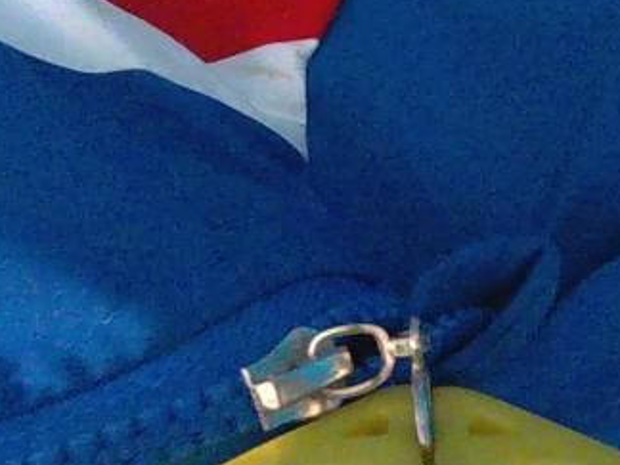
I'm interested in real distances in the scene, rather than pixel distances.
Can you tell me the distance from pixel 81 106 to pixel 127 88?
0.45 inches

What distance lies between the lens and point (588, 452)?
0.236ft

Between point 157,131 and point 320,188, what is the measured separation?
0.129 ft

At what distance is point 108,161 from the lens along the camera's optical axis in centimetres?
16.5

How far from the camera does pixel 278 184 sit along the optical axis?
176mm

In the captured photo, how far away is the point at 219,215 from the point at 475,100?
0.219ft

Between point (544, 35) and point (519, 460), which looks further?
point (544, 35)

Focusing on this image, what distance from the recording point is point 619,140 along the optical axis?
0.175 meters

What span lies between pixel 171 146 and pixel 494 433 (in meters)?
0.112

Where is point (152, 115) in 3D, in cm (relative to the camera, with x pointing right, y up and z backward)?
(-3.5, 2.7, -17.4)

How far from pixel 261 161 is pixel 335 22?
0.043m

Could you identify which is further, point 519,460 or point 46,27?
point 46,27

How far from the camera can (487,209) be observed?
17.2 cm

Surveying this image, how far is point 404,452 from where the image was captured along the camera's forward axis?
0.075m

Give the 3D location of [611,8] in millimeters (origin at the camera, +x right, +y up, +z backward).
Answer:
(75, 56, -174)

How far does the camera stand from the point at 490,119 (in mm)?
176

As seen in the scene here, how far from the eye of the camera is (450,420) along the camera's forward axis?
82 millimetres

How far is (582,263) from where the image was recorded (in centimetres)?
17.5

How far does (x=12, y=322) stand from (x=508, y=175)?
0.356ft

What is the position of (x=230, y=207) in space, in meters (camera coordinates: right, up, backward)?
(-0.016, 0.006, -0.164)
